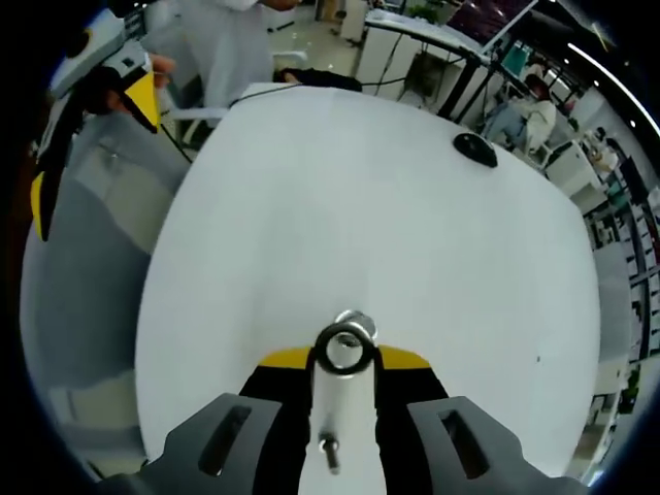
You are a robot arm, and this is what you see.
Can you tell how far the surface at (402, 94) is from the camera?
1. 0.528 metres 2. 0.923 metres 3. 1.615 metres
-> 3
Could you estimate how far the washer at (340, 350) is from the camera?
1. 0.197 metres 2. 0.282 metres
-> 1
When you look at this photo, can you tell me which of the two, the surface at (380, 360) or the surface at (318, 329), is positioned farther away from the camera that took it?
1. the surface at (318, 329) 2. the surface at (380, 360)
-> 1
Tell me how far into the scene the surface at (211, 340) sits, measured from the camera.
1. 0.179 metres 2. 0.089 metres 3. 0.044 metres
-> 1
